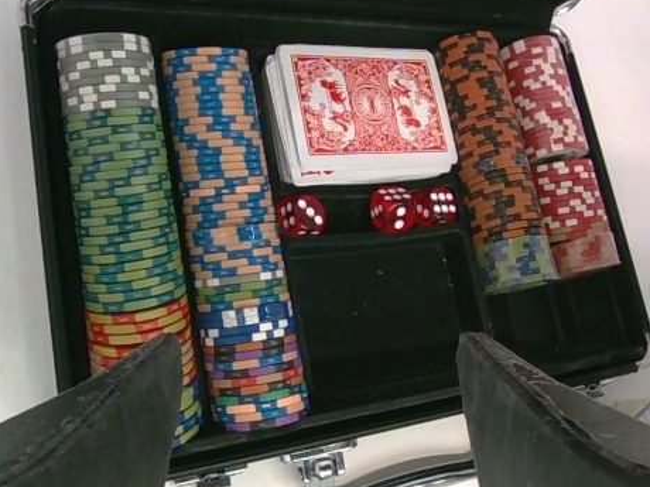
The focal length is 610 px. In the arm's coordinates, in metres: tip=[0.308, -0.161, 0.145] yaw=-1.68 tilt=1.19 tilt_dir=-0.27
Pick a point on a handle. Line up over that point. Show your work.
Handle: at (417, 476)
Spot straight below the gripper: (231, 385)
Offset right in the picture ≈ 0.102 m
Offset up in the picture ≈ -0.037 m
Picture right, in the arm's axes = (cos(yaw), sin(yaw)) = (cos(-1.68), sin(-1.68)) = (-0.109, -0.994)
Picture up, in the arm's axes = (-sin(yaw), cos(yaw)) = (0.994, -0.109)
Move = offset right * picture right + offset up * picture up = 0.102 * (-0.109, -0.994) + (-0.037) * (0.994, -0.109) = (-0.048, -0.097) m
New position = tip + move = (0.308, -0.161) + (-0.048, -0.097) = (0.260, -0.258) m
Length of the move = sqrt((-0.048)^2 + (-0.097)^2) = 0.108 m
Lined up already (within 0.02 m)? 0.108 >= 0.02, so no
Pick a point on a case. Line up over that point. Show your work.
Case: at (383, 322)
Spot straight below the gripper: (231, 385)
Offset right in the picture ≈ 0.083 m
Offset up in the picture ≈ 0.036 m
Picture right, in the arm's axes = (cos(yaw), sin(yaw)) = (cos(-1.68), sin(-1.68)) = (-0.109, -0.994)
Picture up, in the arm's axes = (-sin(yaw), cos(yaw)) = (0.994, -0.109)
Move = offset right * picture right + offset up * picture up = 0.083 * (-0.109, -0.994) + 0.036 * (0.994, -0.109) = (0.027, -0.086) m
New position = tip + move = (0.308, -0.161) + (0.027, -0.086) = (0.335, -0.247) m
Length of the move = sqrt(0.027^2 + (-0.086)^2) = 0.090 m
Lined up already (within 0.02 m)? 0.090 >= 0.02, so no
